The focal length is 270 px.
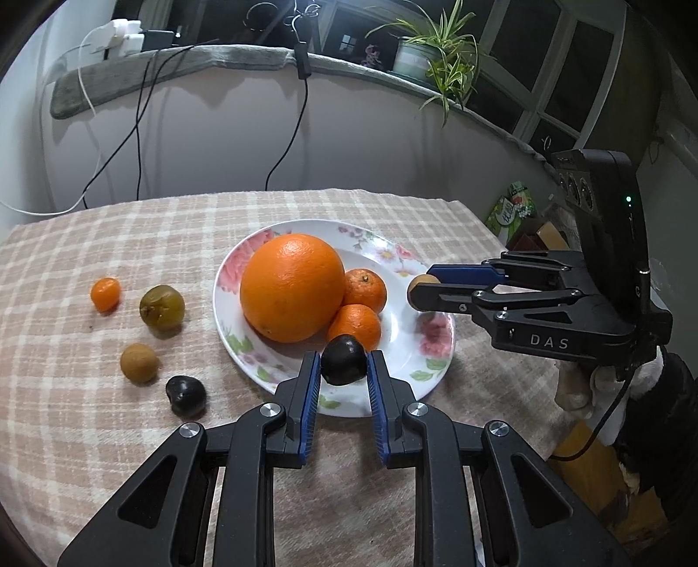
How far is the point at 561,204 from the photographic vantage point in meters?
0.831

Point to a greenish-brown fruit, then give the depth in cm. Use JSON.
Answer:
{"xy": [162, 306], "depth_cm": 14.8}

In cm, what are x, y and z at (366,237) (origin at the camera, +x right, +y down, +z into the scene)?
(2.2, -5.0, 25.2)

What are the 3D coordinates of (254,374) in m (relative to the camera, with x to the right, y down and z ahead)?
(-0.046, 0.044, 0.130)

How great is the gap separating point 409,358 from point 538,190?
3.321 feet

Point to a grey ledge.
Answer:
[174, 69]

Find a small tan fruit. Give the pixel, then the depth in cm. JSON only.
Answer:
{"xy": [138, 363], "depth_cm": 12.4}

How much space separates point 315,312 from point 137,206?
0.876 ft

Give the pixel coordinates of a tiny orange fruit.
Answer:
(105,295)

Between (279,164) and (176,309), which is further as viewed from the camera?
(279,164)

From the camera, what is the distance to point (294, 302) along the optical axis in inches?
5.70

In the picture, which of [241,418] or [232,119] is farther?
[232,119]

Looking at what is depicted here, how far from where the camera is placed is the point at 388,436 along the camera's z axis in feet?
0.233

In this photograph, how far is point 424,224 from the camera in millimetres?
376

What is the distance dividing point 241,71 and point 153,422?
457 mm

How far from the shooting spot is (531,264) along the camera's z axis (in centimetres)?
16.2

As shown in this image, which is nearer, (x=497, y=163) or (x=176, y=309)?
(x=176, y=309)

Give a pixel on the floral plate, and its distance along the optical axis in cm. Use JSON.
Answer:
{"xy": [436, 344], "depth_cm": 18.4}

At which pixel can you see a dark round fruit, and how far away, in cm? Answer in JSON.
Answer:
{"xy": [343, 360], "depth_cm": 11.7}

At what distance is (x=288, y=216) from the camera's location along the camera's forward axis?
29.4 cm

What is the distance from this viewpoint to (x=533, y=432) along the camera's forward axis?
17.3cm

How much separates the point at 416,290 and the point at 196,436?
0.495 ft

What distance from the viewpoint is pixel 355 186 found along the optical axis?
1.816 ft
